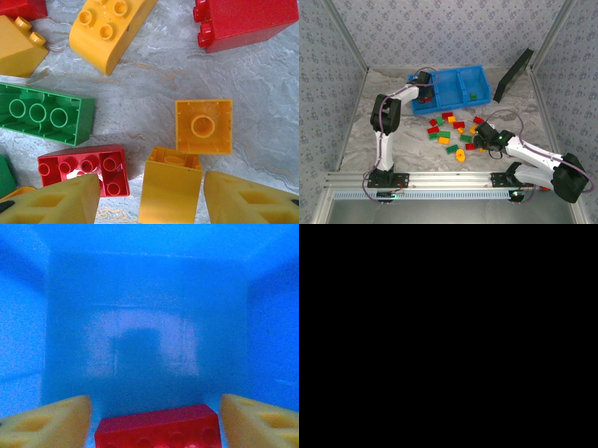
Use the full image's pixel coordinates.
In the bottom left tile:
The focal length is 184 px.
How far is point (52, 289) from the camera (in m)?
0.11
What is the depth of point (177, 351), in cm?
11.3
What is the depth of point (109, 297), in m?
0.11
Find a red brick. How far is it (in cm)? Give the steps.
Location: (158, 429)
Edge pixels: (98, 425), (218, 425)
Size in pixels = 218 - 98 = 120 px
True size ~ 6.1 cm
Depth = focal length * true size / size in pixels = 184 * 6.1 / 120 = 9.4 cm
